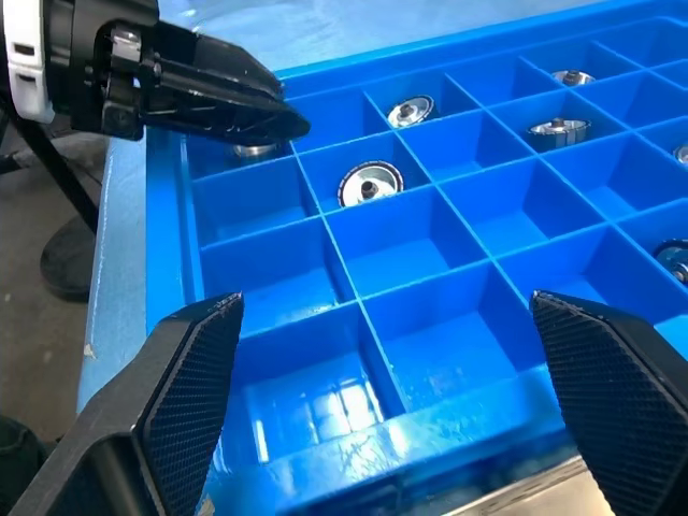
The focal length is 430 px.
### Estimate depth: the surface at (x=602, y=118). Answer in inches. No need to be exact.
9 inches

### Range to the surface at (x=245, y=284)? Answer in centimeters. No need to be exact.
21 centimeters

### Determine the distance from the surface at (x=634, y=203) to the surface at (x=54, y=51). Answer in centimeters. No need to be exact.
28 centimeters

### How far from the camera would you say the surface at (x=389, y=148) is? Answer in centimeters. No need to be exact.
24 centimeters

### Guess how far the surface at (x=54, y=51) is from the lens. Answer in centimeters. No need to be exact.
15 centimeters

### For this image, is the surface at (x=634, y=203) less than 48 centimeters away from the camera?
yep

